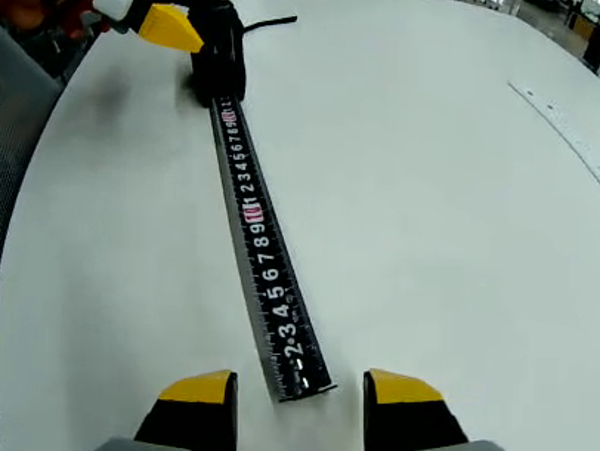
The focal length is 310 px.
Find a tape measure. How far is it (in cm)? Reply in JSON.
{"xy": [290, 352], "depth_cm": 13.0}
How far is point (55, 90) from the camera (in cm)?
29.2
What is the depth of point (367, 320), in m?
0.153
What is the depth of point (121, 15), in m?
0.159
